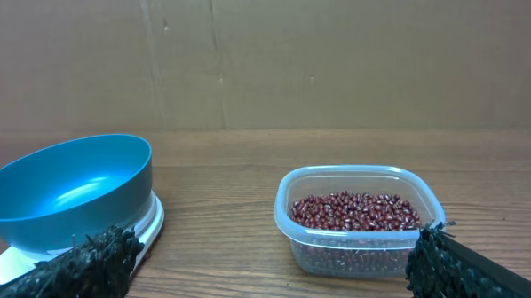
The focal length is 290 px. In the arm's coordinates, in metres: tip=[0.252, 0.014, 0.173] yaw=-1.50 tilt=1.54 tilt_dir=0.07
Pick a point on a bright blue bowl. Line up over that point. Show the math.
Bright blue bowl: pixel (73, 190)
Spot straight below the gripper: below the image
Error right in the image ~ -0.272 m
Error up in the image ~ 0.231 m
Image right, in the arm's axes = (cos(yaw), sin(yaw)) = (cos(-1.50), sin(-1.50)) = (0.071, -0.997)
Image up, in the arm's axes = (-sin(yaw), cos(yaw)) = (0.997, 0.071)
Move = error right * image right + error up * image up = -0.272 * (0.071, -0.997) + 0.231 * (0.997, 0.071) = (0.211, 0.288) m
Goal = tip + move = (0.252, 0.014) + (0.211, 0.288) = (0.463, 0.302) m
Length of the move = sqrt(0.211**2 + 0.288**2) = 0.357 m
Already lined up (within 0.02 m)? 0.357 >= 0.02, so no
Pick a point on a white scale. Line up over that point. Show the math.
White scale: pixel (16, 262)
Spot straight below the gripper: below the image
Error right in the image ~ -0.284 m
Error up in the image ~ 0.141 m
Image right, in the arm's axes = (cos(yaw), sin(yaw)) = (cos(-1.50), sin(-1.50)) = (0.071, -0.997)
Image up, in the arm's axes = (-sin(yaw), cos(yaw)) = (0.997, 0.071)
Move = error right * image right + error up * image up = -0.284 * (0.071, -0.997) + 0.141 * (0.997, 0.071) = (0.120, 0.293) m
Goal = tip + move = (0.252, 0.014) + (0.120, 0.293) = (0.372, 0.307) m
Length of the move = sqrt(0.120**2 + 0.293**2) = 0.317 m
Already lined up (within 0.02 m)? 0.317 >= 0.02, so no
